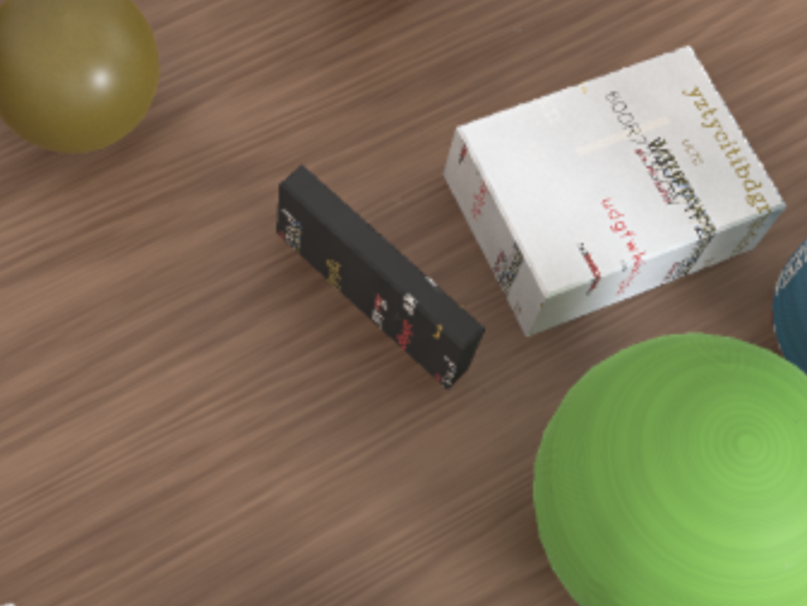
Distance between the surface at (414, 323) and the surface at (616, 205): 0.06 m
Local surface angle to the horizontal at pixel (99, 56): 36°
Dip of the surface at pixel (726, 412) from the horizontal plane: 11°
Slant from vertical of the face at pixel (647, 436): 56°
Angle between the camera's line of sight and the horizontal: 66°
